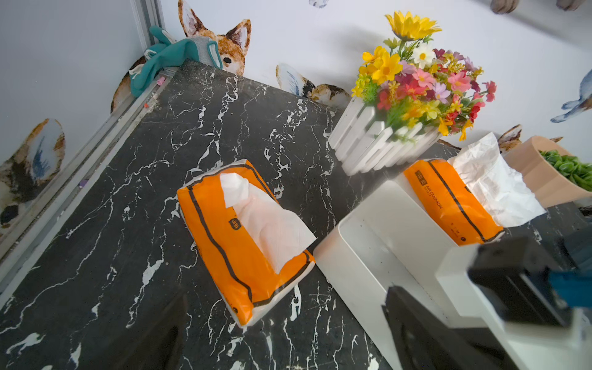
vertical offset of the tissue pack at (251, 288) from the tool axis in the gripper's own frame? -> The gripper's vertical error to the tissue pack at (251, 288), expressed in its own frame, is 0.100 meters down.
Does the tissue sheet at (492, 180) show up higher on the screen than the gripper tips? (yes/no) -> Yes.
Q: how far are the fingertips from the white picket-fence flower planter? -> Estimated at 0.302 meters.
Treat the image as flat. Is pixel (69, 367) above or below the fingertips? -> In the image, pixel (69, 367) is below the fingertips.
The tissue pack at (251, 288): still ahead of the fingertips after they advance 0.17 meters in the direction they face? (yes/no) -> no
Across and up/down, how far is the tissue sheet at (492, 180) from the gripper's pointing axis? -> Move 0.323 meters to the right and 0.060 meters down.
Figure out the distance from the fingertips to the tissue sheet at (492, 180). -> I estimate 0.402 meters.
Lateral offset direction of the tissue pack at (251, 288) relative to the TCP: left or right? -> I'd say left.
